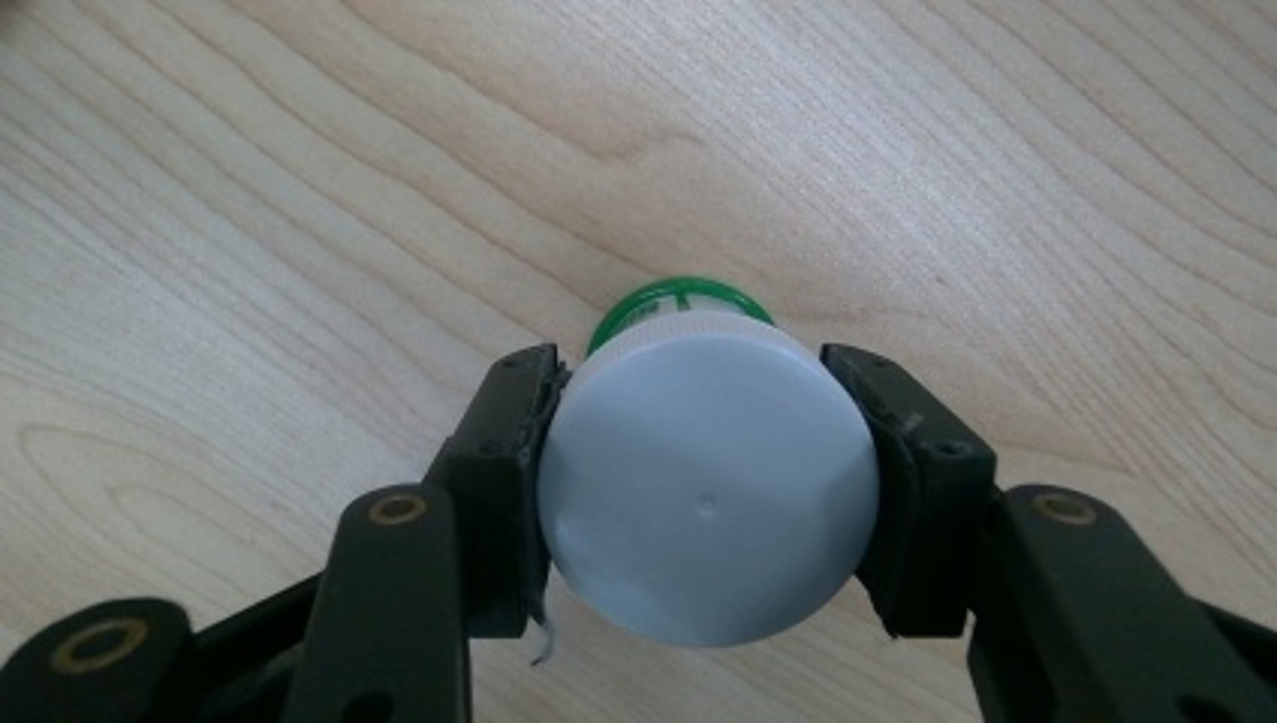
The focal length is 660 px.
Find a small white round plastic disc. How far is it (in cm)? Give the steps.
Location: (706, 486)
Edge pixels: (540, 477), (877, 477)
Apparent size = 877 - 540 = 337 px
True size ≈ 3.9 cm
Distance = focal length * true size / apparent size = 660 * 3.9 / 337 = 7.6 cm
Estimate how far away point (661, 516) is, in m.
0.074
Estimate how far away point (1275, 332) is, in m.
0.121
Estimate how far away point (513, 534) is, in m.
0.073
